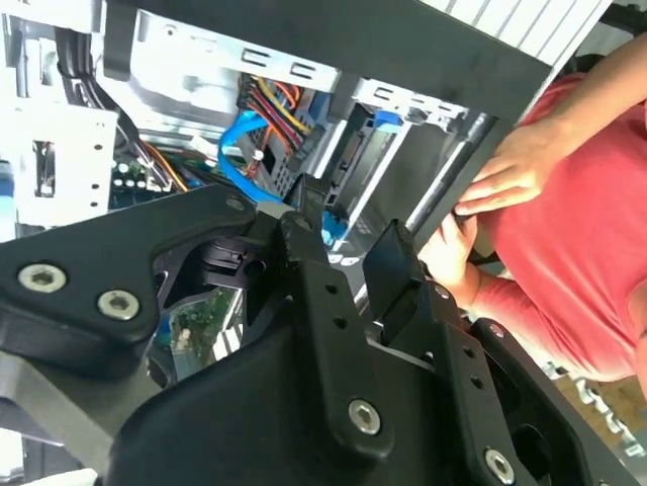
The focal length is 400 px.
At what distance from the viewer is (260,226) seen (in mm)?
116

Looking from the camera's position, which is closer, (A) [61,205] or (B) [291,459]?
(B) [291,459]

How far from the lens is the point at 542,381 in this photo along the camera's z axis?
0.103 meters

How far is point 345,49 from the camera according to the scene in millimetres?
168

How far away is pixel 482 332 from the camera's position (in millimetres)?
118

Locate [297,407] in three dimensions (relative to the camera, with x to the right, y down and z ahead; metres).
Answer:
(-0.004, 0.029, 0.070)

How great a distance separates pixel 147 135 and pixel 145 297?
1.001ft

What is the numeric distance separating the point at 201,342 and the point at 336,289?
0.451 m

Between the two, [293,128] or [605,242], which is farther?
[605,242]

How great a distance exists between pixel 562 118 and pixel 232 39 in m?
0.524

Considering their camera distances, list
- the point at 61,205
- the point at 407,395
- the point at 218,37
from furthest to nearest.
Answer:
the point at 61,205 > the point at 218,37 > the point at 407,395

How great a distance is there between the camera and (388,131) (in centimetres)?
22.6

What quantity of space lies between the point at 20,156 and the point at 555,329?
2.752 feet

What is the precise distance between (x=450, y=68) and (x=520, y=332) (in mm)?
736

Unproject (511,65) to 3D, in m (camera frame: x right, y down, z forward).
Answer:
(0.101, -0.094, 0.213)

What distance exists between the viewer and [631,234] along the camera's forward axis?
0.619 metres

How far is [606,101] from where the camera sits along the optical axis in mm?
521

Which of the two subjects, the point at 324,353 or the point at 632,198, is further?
the point at 632,198

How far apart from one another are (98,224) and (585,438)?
0.117 m

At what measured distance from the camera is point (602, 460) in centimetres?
8.7

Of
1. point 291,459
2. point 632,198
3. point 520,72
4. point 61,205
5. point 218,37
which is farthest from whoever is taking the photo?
point 632,198

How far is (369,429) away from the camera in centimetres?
6.4

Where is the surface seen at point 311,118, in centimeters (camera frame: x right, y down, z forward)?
(-0.6, -7.7, 25.6)
